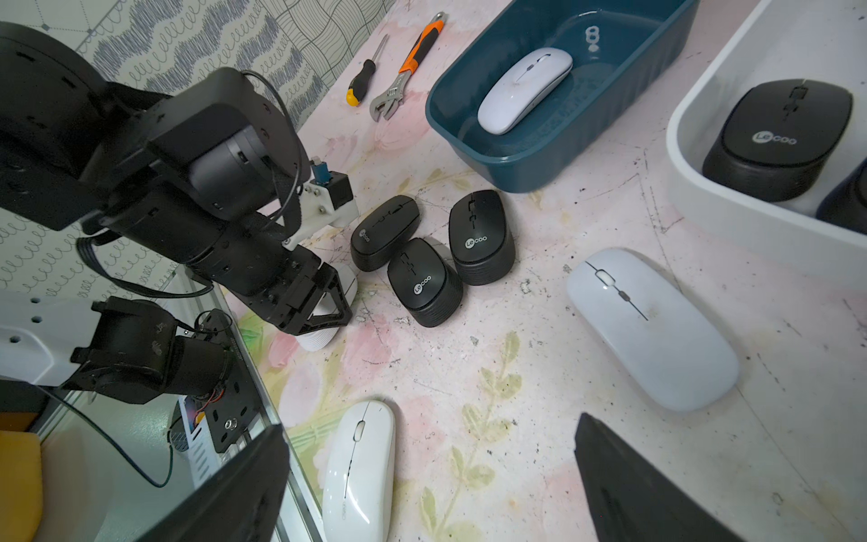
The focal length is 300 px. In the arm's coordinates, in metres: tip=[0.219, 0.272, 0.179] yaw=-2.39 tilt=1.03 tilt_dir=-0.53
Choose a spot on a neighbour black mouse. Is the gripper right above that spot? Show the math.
Neighbour black mouse: at (389, 224)
Going straight down, the gripper lands at: (524, 442)
Offset right in the picture ~ -0.115 m
Offset up in the picture ~ 0.201 m
Picture right, in the arm's axes = (cos(yaw), sin(yaw)) = (cos(-2.39), sin(-2.39)) = (-0.731, -0.683)
Picture up, in the arm's axes = (-sin(yaw), cos(yaw)) = (0.683, -0.731)
Move = offset right * picture right + offset up * picture up = -0.115 * (-0.731, -0.683) + 0.201 * (0.683, -0.731) = (0.221, -0.068) m
New position = tip + move = (0.219, 0.272) + (0.221, -0.068) = (0.440, 0.204) m
Length of the move = sqrt(0.221**2 + (-0.068)**2) = 0.231 m
Lined up (within 0.02 m)? 0.231 >= 0.02, so no
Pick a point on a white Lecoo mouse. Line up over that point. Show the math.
White Lecoo mouse: at (543, 68)
Going straight down, the gripper lands at: (524, 442)
Offset right in the picture ~ 0.072 m
Offset up in the picture ~ 0.325 m
Picture right, in the arm's axes = (cos(yaw), sin(yaw)) = (cos(-2.39), sin(-2.39)) = (-0.731, -0.683)
Picture up, in the arm's axes = (-sin(yaw), cos(yaw)) = (0.683, -0.731)
Move = offset right * picture right + offset up * picture up = 0.072 * (-0.731, -0.683) + 0.325 * (0.683, -0.731) = (0.169, -0.287) m
New position = tip + move = (0.219, 0.272) + (0.169, -0.287) = (0.388, -0.015) m
Length of the move = sqrt(0.169**2 + (-0.287)**2) = 0.333 m
Lined up before the move (within 0.02 m)? 0.333 >= 0.02, so no
